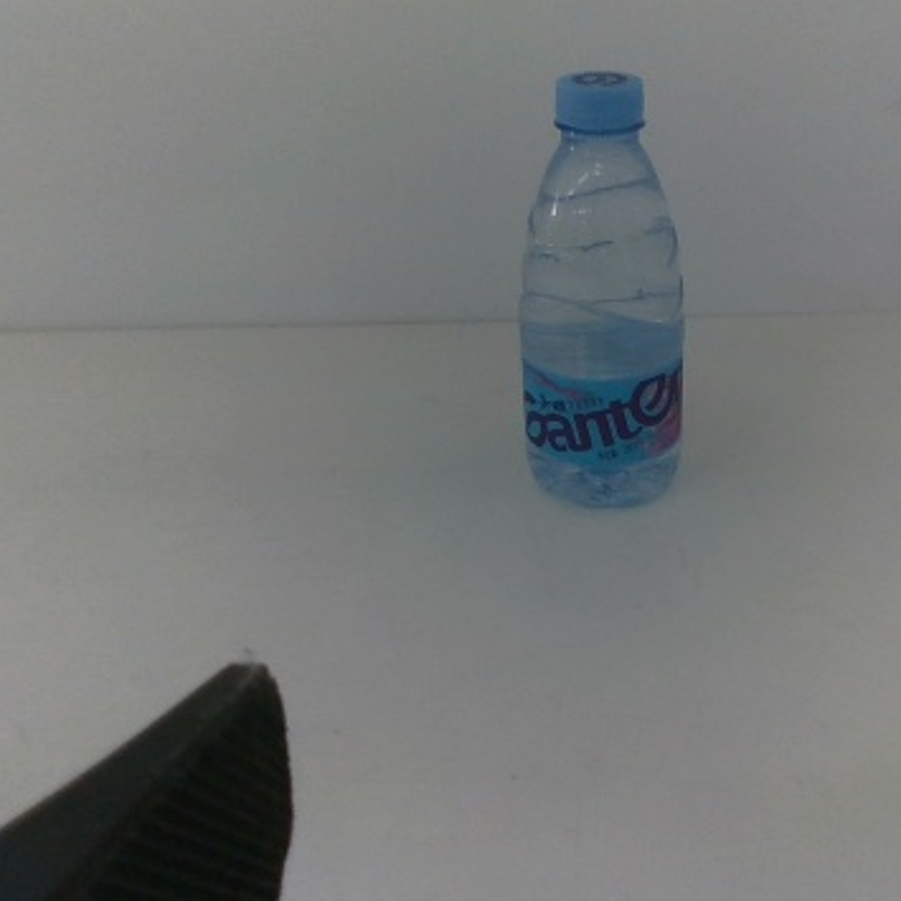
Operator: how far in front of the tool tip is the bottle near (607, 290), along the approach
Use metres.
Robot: ~0.311 m.
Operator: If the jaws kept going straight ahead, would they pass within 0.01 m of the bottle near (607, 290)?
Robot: No.
